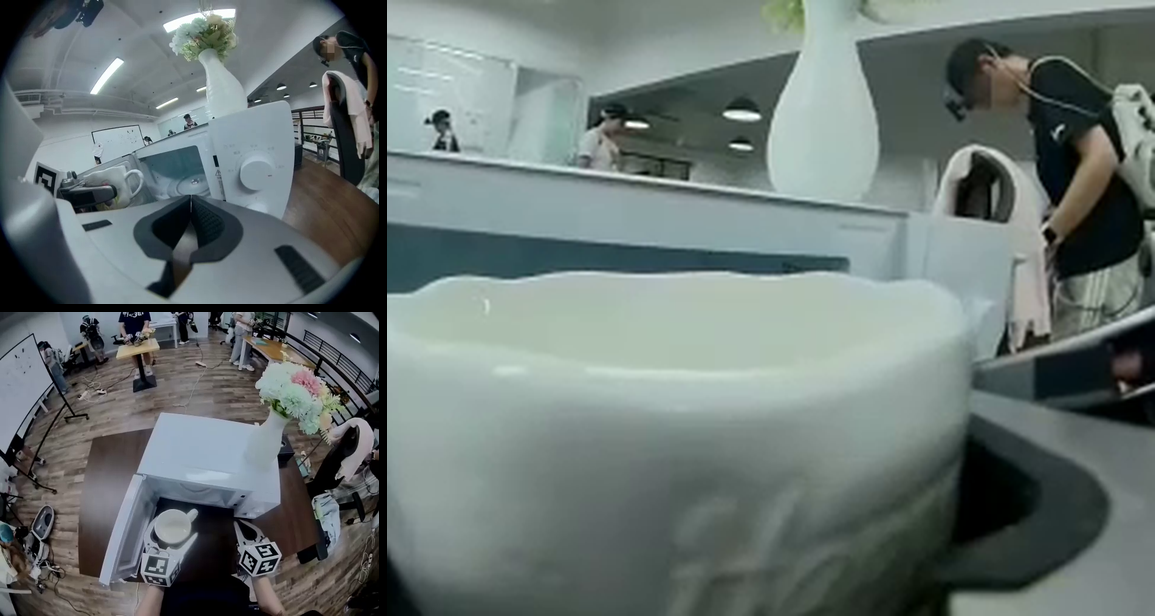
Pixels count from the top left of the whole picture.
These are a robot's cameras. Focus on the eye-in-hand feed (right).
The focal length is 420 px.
Question: Give me the depth of point (605, 12).
A) 4.26 metres
B) 2.64 metres
C) 6.86 metres
D) 1.64 metres
Answer: A

Question: Say the depth of point (546, 238).
A) 0.18 metres
B) 0.38 metres
Answer: A

Question: Distance between point (546, 238) and point (995, 1) please
A) 1.31 metres
B) 2.89 metres
Answer: B

Question: Point (910, 38) and point (849, 26): distance?
A) 16.09 metres
B) 2.73 metres
C) 4.93 metres
D) 8.90 metres
Answer: B

Question: what depth is point (849, 26) at
A) 0.25 metres
B) 0.35 metres
Answer: B

Question: In the actual world, point (853, 120) is how far from point (739, 30)?
A) 1.89 metres
B) 6.78 metres
C) 3.58 metres
Answer: C

Question: i need the depth for point (995, 1)
A) 1.44 metres
B) 2.85 metres
C) 1.02 metres
D) 2.02 metres
Answer: D

Question: How far is point (910, 38) from me, looking through this camera?
A) 4.98 metres
B) 3.51 metres
C) 7.07 metres
D) 2.47 metres
Answer: D

